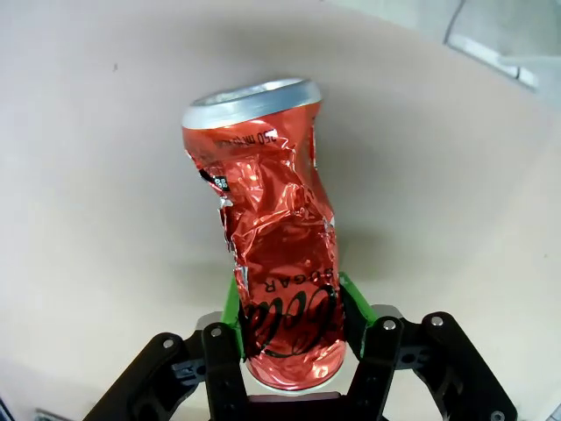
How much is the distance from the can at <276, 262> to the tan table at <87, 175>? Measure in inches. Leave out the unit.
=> 4.1
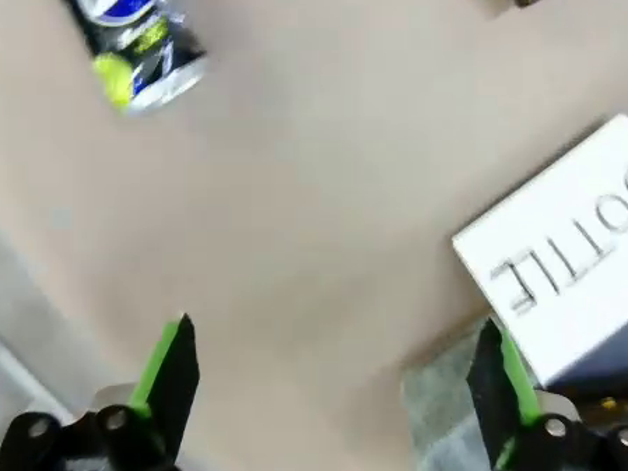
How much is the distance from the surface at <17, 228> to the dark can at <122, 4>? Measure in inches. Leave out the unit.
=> 6.5
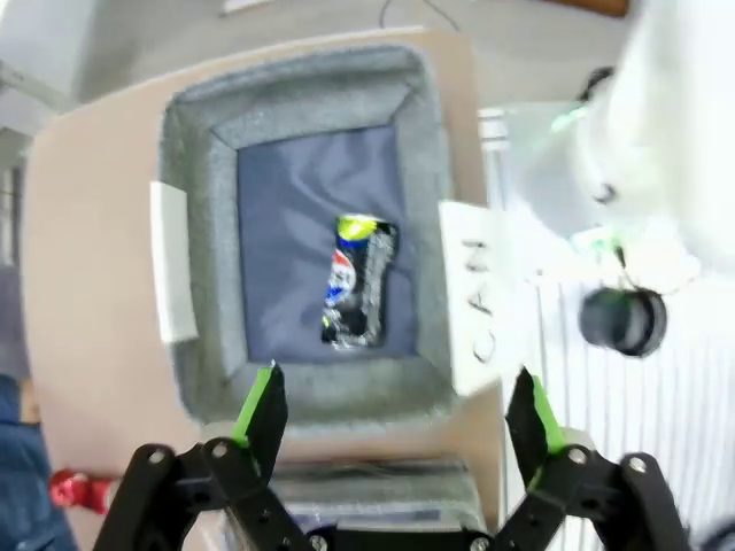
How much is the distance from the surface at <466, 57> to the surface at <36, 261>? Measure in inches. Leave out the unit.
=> 22.9
